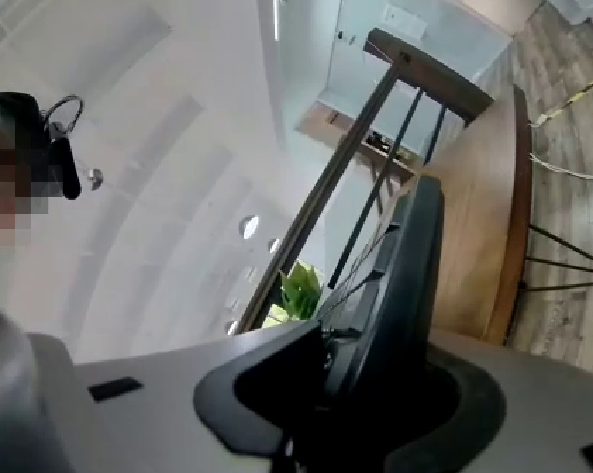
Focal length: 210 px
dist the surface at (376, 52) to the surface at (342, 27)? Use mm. 2147
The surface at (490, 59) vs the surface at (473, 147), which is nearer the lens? surface at (473, 147)
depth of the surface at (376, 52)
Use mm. 1067
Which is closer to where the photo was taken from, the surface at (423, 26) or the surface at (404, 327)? surface at (404, 327)
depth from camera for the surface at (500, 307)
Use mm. 127
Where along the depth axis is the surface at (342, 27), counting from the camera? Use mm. 2247
